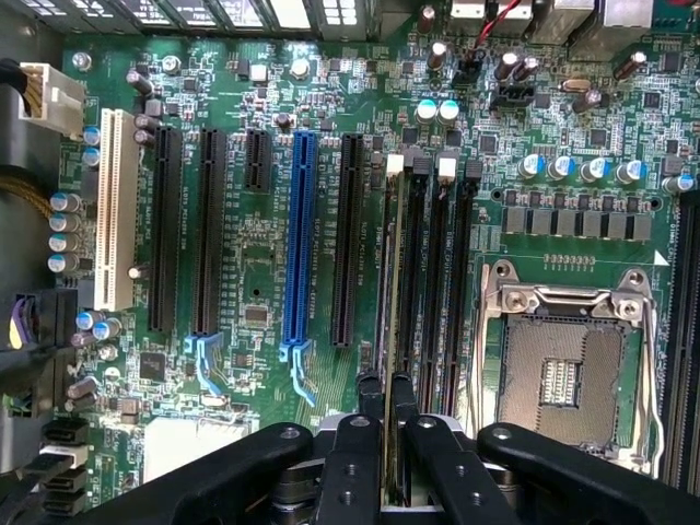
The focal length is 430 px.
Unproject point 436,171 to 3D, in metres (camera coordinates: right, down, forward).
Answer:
(0.037, -0.041, 0.183)

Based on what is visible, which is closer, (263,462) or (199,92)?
(263,462)

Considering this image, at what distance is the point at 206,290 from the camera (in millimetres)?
183

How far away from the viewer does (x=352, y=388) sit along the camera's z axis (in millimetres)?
192

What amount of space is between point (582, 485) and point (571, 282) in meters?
0.118

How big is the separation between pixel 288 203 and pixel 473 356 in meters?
0.105

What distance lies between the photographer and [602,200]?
18.2cm

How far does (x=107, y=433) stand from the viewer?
0.200 meters

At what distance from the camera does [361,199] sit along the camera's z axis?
18.6cm

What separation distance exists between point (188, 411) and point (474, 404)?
0.129 meters

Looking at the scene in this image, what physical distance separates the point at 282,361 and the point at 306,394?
0.022 m

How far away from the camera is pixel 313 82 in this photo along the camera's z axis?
18.8 centimetres

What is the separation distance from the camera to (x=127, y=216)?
187mm

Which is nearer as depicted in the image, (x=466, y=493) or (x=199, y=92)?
(x=466, y=493)

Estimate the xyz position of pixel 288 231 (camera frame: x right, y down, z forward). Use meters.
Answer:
(-0.026, -0.016, 0.185)

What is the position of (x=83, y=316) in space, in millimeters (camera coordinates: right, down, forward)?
(-118, 22, 189)

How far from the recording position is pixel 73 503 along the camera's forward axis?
195 mm

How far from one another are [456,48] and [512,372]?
0.141 metres

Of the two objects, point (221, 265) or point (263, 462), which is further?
point (221, 265)

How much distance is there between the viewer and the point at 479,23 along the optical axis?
17.2 cm

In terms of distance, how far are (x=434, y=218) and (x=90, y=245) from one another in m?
0.156
